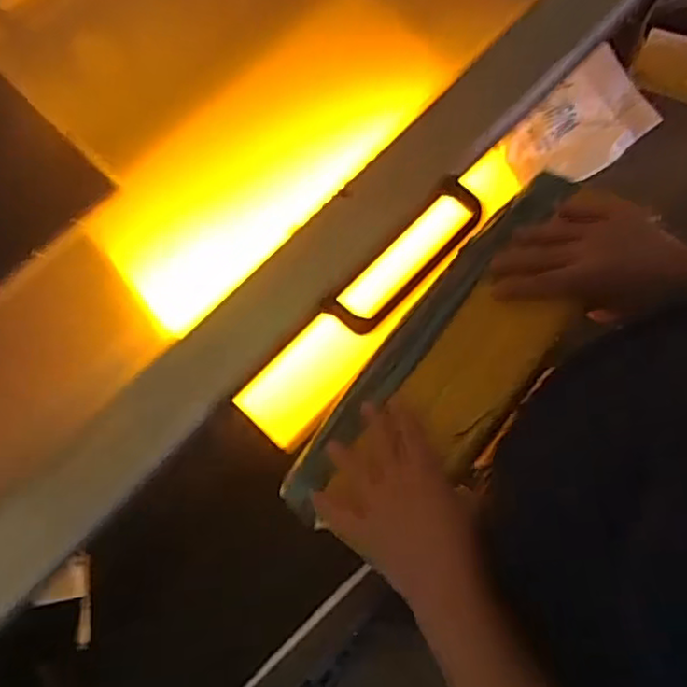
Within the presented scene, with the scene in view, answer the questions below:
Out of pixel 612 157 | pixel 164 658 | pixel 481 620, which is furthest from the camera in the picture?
pixel 612 157

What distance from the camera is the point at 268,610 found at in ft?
2.96

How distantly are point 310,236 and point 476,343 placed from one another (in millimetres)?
193

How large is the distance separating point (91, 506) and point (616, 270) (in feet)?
1.65

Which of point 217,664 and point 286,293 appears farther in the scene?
point 217,664

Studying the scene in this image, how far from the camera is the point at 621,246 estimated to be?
1.841 ft

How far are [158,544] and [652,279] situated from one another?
0.68m

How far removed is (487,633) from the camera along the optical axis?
0.51 metres

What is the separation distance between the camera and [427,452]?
567 millimetres

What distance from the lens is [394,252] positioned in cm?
68.2

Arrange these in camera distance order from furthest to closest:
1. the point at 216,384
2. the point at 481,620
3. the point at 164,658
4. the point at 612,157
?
the point at 612,157
the point at 164,658
the point at 216,384
the point at 481,620

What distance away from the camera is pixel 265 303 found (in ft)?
2.14

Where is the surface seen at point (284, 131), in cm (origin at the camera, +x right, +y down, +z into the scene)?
(-8.6, -30.8, 97.2)

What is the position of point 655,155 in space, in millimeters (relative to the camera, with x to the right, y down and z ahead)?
(480, -289, 1032)

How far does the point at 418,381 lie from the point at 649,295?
0.21 meters

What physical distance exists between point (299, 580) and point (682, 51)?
0.92m

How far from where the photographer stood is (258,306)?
65.0 cm

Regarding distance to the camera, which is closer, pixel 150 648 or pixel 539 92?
pixel 539 92

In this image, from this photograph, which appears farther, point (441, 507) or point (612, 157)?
point (612, 157)

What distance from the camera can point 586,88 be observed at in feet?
3.02

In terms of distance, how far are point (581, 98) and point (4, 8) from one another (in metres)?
0.78

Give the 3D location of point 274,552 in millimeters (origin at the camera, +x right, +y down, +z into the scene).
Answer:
(-96, 291, 936)

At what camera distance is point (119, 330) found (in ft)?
2.58
